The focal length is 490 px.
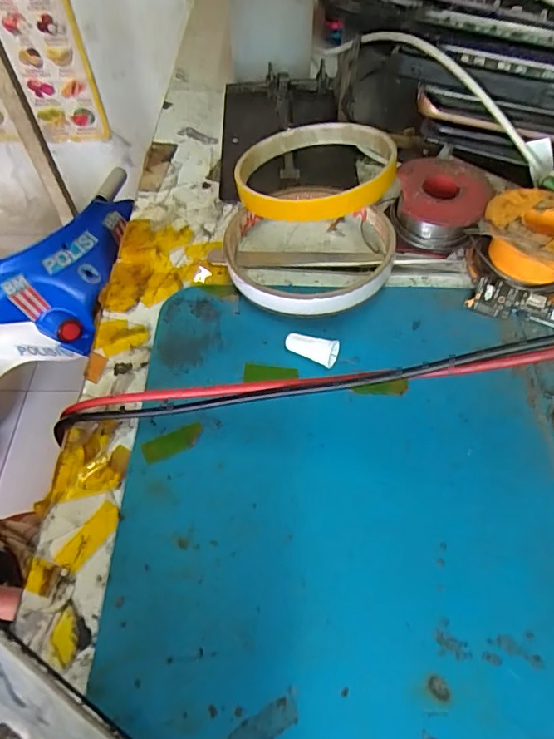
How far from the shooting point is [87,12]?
4.060ft

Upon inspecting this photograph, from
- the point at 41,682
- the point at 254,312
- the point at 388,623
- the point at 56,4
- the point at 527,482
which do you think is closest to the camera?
the point at 41,682

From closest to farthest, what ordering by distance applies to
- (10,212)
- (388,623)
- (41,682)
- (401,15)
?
(41,682), (388,623), (401,15), (10,212)

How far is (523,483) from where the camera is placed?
0.589ft

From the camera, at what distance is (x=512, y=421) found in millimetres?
193

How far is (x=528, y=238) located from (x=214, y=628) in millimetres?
203

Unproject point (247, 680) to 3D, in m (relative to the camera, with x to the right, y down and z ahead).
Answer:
(-0.009, 0.094, 0.144)

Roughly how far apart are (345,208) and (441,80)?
10.0cm

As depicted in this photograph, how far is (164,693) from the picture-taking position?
143 mm

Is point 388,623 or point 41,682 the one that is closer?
point 41,682

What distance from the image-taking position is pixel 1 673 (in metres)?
0.132

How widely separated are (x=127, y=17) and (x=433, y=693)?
57.97 inches

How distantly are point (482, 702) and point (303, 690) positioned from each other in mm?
54

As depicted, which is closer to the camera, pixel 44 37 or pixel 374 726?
pixel 374 726

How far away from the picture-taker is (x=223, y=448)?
18.9 cm

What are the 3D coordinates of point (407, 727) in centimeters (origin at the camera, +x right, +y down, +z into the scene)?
(3.8, 10.5, 13.7)

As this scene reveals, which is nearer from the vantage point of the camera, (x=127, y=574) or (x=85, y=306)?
(x=127, y=574)

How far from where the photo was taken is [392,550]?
16.7 cm

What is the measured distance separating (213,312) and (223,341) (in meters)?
0.018

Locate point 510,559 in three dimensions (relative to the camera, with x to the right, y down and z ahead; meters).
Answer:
(0.081, 0.066, 0.164)

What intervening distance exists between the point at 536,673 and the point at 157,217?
263 millimetres

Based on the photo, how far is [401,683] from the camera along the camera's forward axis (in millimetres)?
144

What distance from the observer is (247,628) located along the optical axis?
15.2 centimetres
